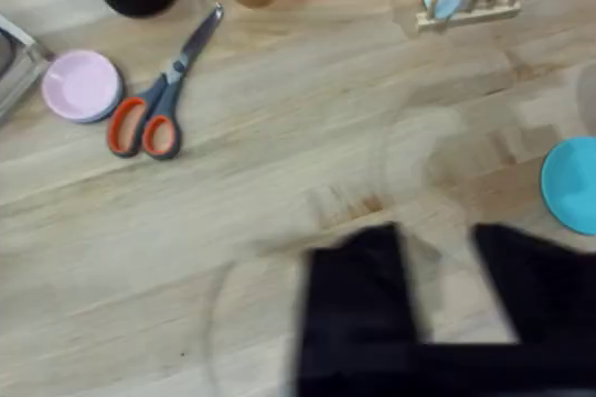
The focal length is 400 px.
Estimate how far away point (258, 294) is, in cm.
42.8
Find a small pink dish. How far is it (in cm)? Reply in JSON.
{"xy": [81, 85], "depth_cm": 44.5}
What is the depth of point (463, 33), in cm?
48.9
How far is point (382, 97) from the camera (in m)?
0.47
